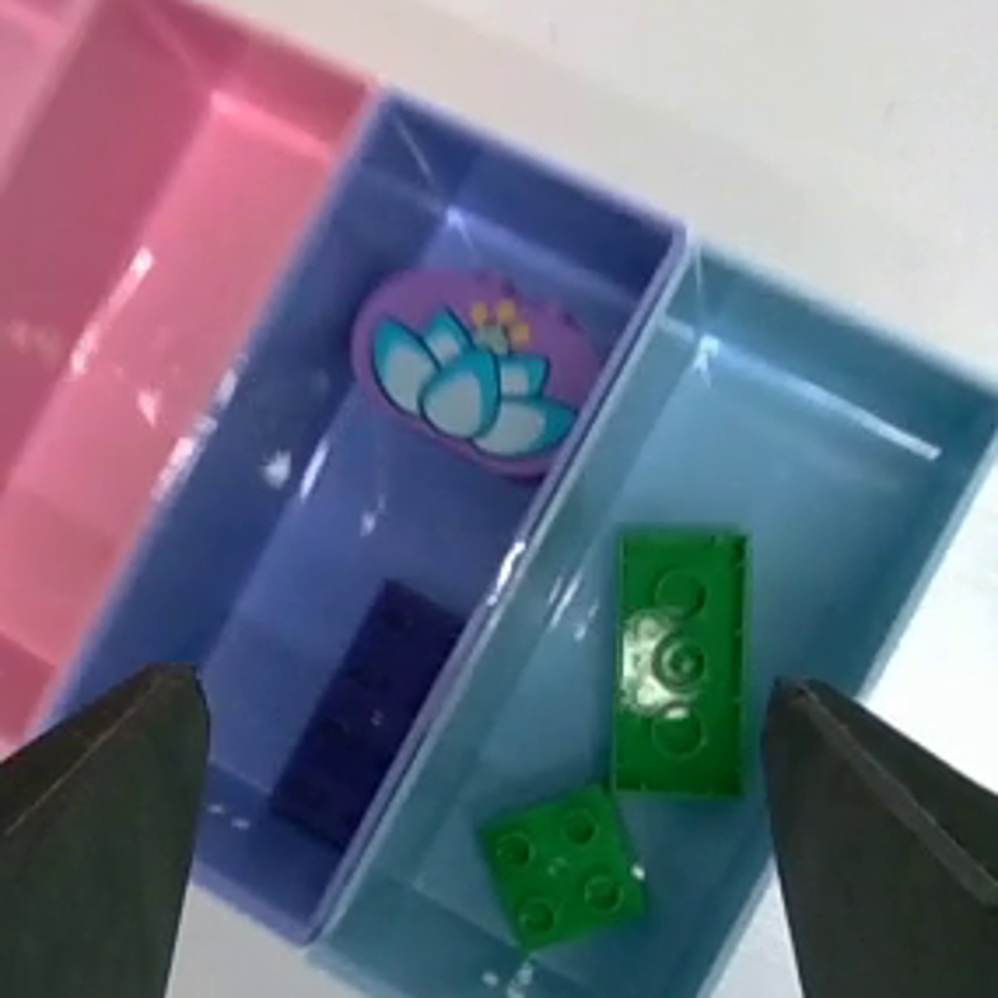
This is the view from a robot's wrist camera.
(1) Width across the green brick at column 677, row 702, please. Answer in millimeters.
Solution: 30 mm
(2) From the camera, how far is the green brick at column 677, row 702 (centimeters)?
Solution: 33.0 cm
